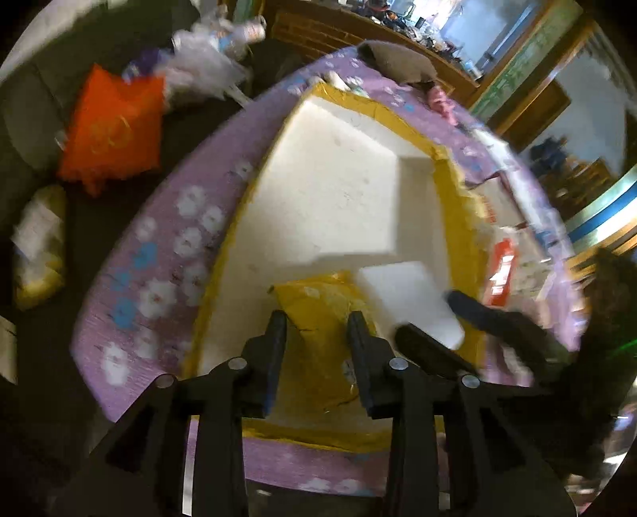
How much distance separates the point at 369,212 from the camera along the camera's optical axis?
21.3cm

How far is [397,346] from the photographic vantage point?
12.4cm

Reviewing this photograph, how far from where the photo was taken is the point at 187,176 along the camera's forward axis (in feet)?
0.579

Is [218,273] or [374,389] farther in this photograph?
[218,273]

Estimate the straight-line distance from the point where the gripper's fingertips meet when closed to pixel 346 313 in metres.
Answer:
0.018

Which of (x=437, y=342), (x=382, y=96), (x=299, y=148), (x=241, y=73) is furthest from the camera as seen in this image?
(x=241, y=73)

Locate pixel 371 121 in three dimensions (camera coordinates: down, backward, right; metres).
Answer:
(-0.158, -0.241, 0.063)

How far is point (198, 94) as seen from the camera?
0.643 meters

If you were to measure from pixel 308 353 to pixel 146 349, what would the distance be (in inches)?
3.98

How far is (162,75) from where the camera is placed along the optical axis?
448mm

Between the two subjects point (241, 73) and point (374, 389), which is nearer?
point (374, 389)

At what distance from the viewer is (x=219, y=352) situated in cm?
12.2

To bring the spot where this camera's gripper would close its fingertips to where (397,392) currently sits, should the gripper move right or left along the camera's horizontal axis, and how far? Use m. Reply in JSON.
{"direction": "right", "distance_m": 0.027}

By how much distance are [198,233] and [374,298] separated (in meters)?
0.126

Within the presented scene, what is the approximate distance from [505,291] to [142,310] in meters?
0.338

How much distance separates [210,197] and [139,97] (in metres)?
0.555

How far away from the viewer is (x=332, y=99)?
0.225 metres

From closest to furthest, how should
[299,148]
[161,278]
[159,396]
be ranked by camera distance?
1. [159,396]
2. [161,278]
3. [299,148]

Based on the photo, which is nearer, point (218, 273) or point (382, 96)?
point (218, 273)

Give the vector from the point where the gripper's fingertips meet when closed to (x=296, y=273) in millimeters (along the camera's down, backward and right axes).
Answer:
(-26, -30, -13)

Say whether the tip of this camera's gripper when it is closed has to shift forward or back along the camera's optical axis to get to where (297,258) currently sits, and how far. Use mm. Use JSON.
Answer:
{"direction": "forward", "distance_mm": 35}

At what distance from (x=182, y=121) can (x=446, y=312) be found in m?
0.853

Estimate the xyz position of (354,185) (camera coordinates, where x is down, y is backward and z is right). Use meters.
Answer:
(-0.069, -0.217, 0.036)

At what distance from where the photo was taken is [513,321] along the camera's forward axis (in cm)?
13.2

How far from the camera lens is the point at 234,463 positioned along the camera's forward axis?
42 millimetres

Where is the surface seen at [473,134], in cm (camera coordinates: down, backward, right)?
(-31.5, -45.9, 39.4)

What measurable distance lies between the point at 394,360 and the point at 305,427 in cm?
7.9
